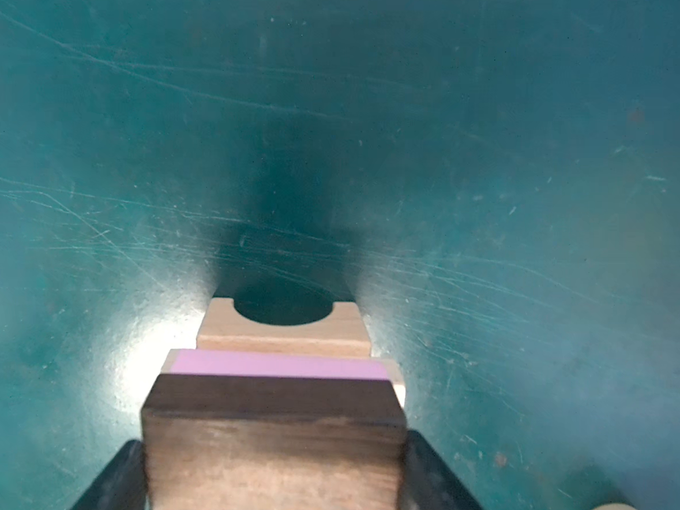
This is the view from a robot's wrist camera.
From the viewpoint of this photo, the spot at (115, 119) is 12.6 cm away.
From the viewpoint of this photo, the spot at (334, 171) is 14.4 cm away.
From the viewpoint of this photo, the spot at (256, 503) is 9.0 cm away.
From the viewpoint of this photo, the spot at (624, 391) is 19.0 cm away.
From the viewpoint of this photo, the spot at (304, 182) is 14.3 cm away.
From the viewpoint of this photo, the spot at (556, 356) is 18.1 cm away.
